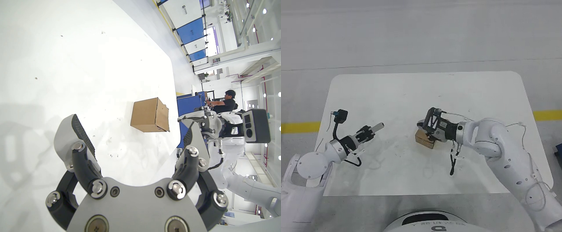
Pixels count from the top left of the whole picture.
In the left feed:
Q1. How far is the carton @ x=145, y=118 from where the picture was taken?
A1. 0.288 m

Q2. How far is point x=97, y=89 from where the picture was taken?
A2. 0.228 m

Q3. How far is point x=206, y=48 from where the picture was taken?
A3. 4.319 m

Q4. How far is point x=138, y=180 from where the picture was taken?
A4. 0.321 m

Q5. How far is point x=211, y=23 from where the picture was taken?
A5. 4.375 m

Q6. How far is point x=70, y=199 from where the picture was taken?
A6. 0.067 m

